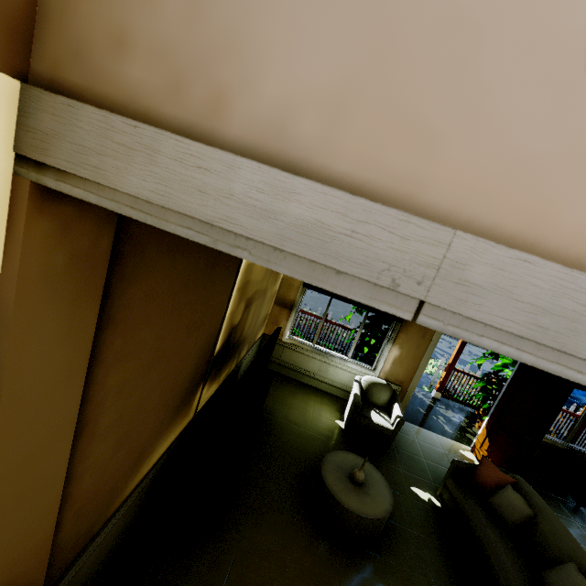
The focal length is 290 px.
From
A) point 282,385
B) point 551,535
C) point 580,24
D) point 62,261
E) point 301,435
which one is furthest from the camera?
point 282,385

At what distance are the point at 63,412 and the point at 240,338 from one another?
2871mm

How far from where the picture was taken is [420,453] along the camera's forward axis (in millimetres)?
5035

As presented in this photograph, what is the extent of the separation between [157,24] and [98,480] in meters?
2.06

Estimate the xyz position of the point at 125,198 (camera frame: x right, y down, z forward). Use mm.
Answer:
(-379, -215, 664)

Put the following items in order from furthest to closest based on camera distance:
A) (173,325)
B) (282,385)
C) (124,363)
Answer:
1. (282,385)
2. (173,325)
3. (124,363)

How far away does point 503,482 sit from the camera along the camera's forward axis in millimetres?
3693

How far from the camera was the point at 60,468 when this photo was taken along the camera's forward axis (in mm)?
1191

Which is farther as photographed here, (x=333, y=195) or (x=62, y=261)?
(x=62, y=261)

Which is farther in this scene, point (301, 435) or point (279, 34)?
point (301, 435)

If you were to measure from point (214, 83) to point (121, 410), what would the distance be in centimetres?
165

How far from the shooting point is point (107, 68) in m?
0.63

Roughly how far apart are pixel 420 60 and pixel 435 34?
0.15 ft

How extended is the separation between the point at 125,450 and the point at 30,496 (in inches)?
30.6

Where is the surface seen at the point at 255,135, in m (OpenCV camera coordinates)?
(-0.08, -0.33, 0.61)

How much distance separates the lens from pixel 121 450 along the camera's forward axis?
176 centimetres

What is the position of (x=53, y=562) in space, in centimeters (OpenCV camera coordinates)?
(-122, 137, 149)

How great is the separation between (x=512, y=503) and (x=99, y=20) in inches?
202

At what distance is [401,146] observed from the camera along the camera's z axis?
570 millimetres

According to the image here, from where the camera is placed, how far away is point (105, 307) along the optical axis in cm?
118

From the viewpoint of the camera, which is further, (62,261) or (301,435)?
(301,435)

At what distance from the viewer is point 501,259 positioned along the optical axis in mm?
563

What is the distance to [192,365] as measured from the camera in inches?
97.2
